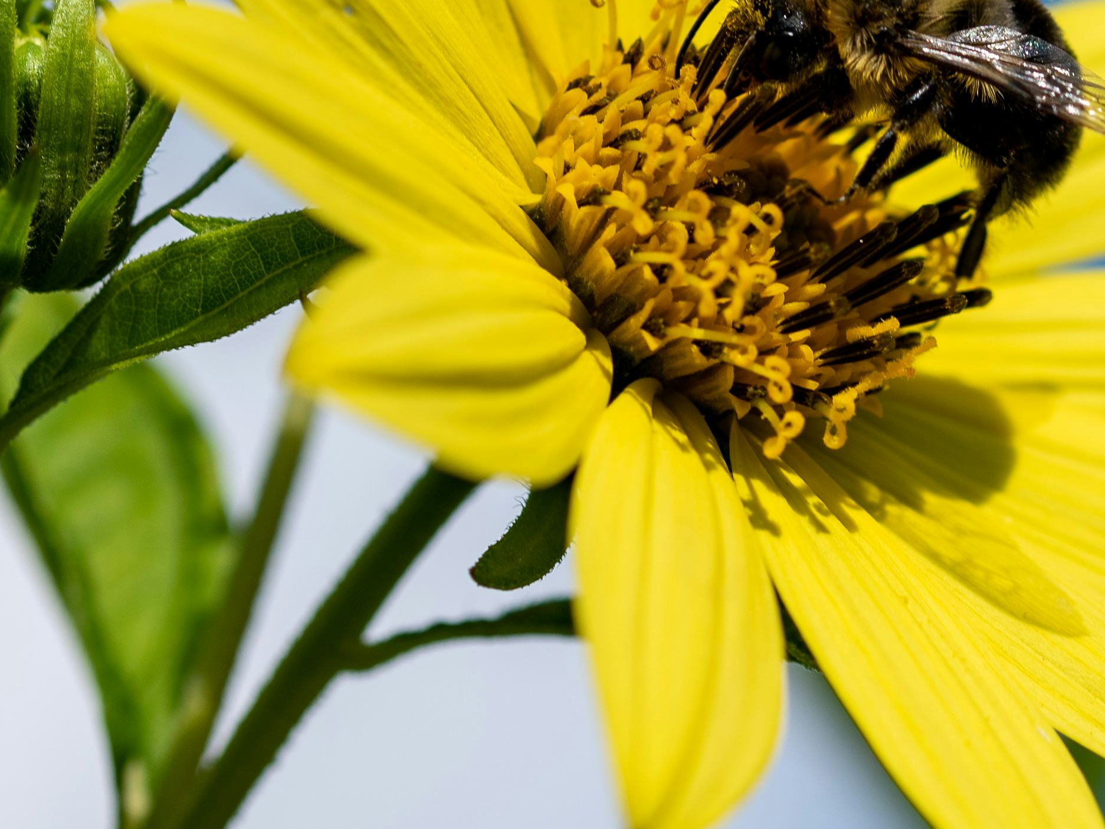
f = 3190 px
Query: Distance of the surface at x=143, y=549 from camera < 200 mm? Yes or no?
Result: Yes.
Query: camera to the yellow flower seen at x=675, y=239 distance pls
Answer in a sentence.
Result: It's roughly 107 mm from the lens.
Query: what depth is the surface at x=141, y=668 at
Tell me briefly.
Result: Looks like 107 mm.
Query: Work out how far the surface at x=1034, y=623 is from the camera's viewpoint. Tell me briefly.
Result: 104 mm or so.
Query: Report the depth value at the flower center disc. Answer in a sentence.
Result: The camera is 108 mm from the flower center disc.
